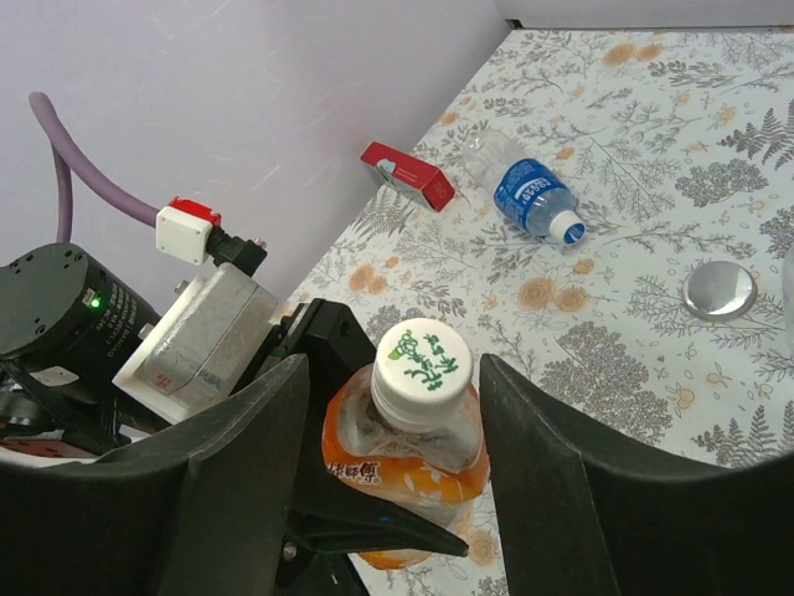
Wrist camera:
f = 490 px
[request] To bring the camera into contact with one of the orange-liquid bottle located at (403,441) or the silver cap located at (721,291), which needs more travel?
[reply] the silver cap
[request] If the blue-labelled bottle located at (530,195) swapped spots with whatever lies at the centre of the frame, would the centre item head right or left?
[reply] right
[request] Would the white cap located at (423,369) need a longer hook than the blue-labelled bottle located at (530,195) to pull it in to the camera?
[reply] no
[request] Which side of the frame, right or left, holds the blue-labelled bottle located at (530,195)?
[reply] right
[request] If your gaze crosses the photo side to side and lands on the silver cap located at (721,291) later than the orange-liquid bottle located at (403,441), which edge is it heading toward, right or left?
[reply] right
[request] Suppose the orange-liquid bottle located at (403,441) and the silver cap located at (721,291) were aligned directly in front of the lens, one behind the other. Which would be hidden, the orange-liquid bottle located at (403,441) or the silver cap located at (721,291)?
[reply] the silver cap
